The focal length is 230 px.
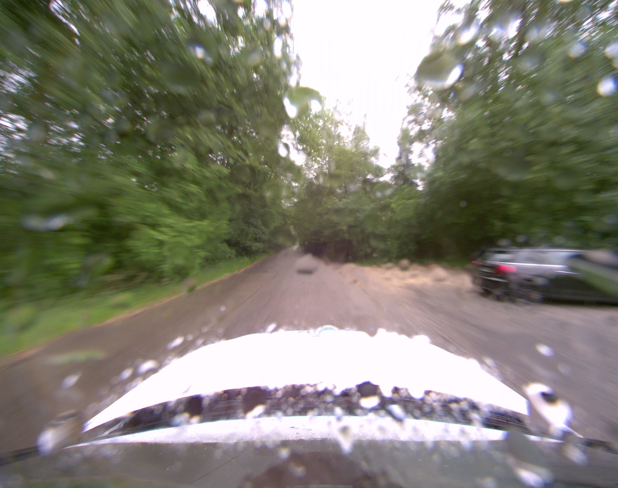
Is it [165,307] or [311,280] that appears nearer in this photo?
[165,307]

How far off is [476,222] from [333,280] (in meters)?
12.8

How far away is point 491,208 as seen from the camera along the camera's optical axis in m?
12.9

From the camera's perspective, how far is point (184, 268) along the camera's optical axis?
8241 millimetres

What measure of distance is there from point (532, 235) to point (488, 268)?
6.67 metres

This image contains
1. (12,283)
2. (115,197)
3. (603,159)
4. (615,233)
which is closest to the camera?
(12,283)

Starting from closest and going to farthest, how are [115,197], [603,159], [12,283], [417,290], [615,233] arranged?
[12,283] < [115,197] < [417,290] < [603,159] < [615,233]

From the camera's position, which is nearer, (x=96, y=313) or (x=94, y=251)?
(x=96, y=313)

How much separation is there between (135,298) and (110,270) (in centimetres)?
246

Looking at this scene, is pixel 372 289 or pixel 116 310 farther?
pixel 372 289

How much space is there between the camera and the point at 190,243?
6.81 metres

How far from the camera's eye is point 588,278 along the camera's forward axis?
550 cm

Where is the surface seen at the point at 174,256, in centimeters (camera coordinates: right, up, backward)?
(-394, -39, -658)

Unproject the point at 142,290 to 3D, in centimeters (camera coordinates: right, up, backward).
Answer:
(-497, -136, -674)

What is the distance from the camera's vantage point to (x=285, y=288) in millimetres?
8003

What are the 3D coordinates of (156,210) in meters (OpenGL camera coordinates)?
(-4.36, 0.88, -6.45)

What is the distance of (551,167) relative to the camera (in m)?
10.2

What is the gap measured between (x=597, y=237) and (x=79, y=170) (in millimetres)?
22088

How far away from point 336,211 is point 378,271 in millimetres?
7673

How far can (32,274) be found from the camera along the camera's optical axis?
440 cm

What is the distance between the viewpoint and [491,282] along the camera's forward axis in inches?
243

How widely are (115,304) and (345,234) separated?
46.7 feet

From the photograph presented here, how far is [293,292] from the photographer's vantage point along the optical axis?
7366 mm
